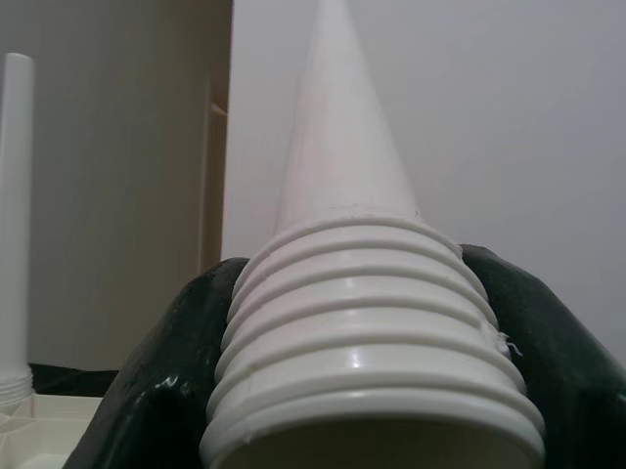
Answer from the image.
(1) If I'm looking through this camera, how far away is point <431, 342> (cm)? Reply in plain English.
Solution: Measured from the camera, point <431, 342> is 5.6 cm away.
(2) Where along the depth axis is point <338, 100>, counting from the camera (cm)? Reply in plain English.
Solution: Looking through the camera, point <338, 100> is about 9.5 cm away.
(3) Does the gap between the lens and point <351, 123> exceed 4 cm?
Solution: Yes.
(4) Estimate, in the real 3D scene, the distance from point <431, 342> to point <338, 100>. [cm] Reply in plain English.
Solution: Straight-line distance, point <431, 342> to point <338, 100>: 6.2 cm.
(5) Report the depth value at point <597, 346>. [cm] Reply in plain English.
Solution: The picture puts point <597, 346> at a depth of 6.1 cm.
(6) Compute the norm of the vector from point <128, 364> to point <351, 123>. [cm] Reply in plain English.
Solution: A string stretched from point <128, 364> to point <351, 123> would measure 6.4 cm.
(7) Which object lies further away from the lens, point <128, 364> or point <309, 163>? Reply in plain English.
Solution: Between point <309, 163> and point <128, 364>, the one that lies farther from the camera is point <309, 163>.
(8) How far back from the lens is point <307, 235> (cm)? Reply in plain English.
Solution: From the lens, point <307, 235> is about 6.5 cm away.
